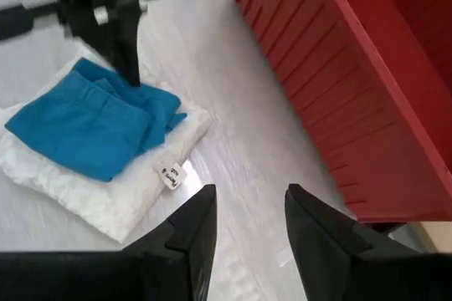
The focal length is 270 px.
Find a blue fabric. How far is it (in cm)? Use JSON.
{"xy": [99, 120], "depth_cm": 38.0}
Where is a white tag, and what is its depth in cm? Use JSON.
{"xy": [173, 175], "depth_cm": 43.9}
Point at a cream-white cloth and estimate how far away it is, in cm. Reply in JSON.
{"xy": [111, 204], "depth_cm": 40.1}
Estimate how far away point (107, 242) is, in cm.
39.2
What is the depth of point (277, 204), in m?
0.479
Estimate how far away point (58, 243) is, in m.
0.377
